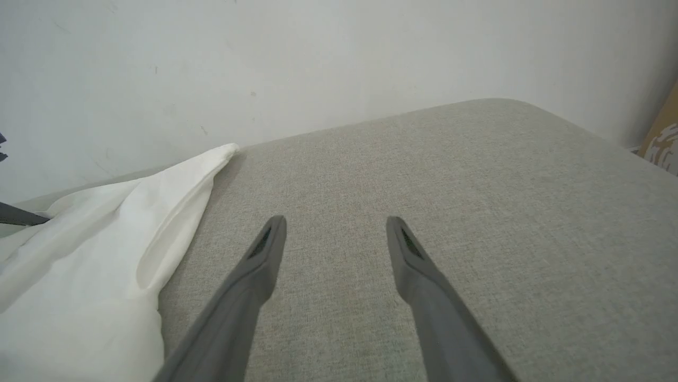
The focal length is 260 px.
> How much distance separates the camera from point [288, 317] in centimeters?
Approximately 16.0 centimetres.
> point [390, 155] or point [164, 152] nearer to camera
The nearer one is point [390, 155].
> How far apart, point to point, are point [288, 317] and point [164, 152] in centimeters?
The distance is about 55.0 centimetres.
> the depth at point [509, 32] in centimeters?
Approximately 46.5 centimetres.
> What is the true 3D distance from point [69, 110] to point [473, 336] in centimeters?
Close to 72.5 centimetres.
